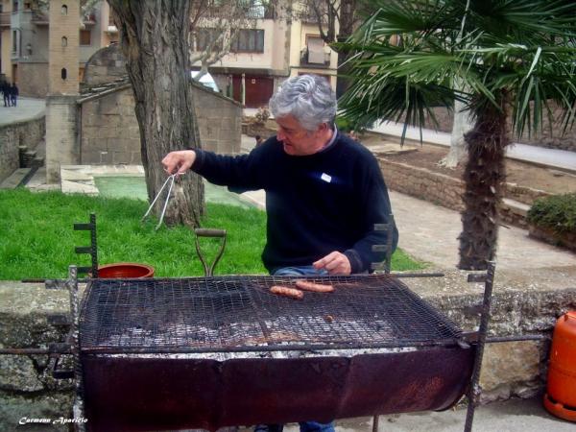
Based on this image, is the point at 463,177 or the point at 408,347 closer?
the point at 408,347

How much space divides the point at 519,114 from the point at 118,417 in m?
3.67

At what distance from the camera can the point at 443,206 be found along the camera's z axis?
47.5 feet

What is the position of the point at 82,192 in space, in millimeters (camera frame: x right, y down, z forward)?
(-3147, -359, 10625)

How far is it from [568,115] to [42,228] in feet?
16.0

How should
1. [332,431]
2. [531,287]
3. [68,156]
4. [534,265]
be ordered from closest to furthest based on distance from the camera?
[332,431]
[531,287]
[534,265]
[68,156]

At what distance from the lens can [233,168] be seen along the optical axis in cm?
327

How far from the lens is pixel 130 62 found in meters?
7.62

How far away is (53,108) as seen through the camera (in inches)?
627

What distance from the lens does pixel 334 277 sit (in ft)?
9.57

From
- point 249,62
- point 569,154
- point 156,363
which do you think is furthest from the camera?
point 249,62

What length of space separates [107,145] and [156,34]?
31.2ft

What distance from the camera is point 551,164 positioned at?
16.2 meters

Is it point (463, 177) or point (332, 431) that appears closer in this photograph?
point (332, 431)

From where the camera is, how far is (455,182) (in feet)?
46.2

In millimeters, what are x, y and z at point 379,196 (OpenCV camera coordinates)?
(401, -86, 3041)

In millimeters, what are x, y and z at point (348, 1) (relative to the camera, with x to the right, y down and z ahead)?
(1294, -4627, 14992)

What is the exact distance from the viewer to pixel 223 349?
7.04 ft

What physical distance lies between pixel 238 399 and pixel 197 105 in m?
16.1

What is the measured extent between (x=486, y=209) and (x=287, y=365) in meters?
4.27

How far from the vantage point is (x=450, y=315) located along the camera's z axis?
3.78 meters

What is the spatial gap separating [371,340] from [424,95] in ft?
12.2

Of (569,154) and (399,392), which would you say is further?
(569,154)
